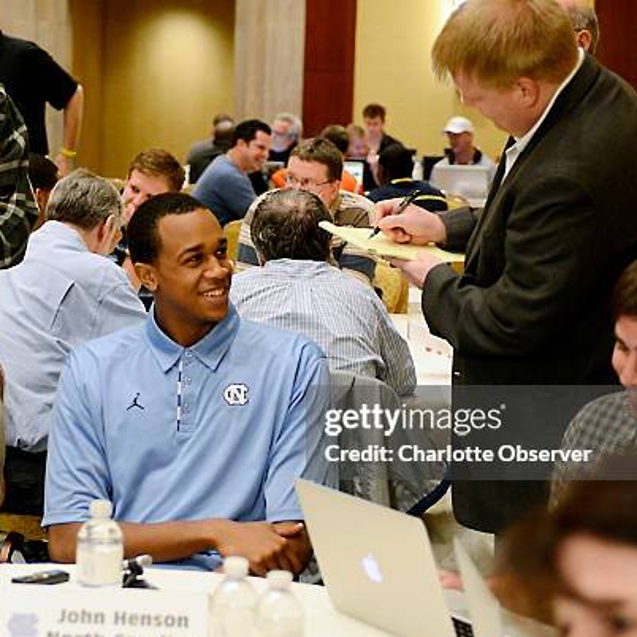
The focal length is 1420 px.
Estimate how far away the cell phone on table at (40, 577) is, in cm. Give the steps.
Opposite edges: (11, 580), (70, 576)
Physical size ~ 9.6 cm
Size in pixels = sqrt((70 - 11)**2 + (580 - 576)**2) = 59 px
Distance from the camera = focal length * physical size / size in pixels = 1420 * 9.6 / 59 = 231.1 cm
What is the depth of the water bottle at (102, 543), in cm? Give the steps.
Opposite edges: (101, 498), (101, 587)
Physical size ~ 14.0 cm
Size in pixels = 587 - 498 = 89 px
Distance from the camera = focal length * physical size / size in pixels = 1420 * 14.0 / 89 = 223.4 cm
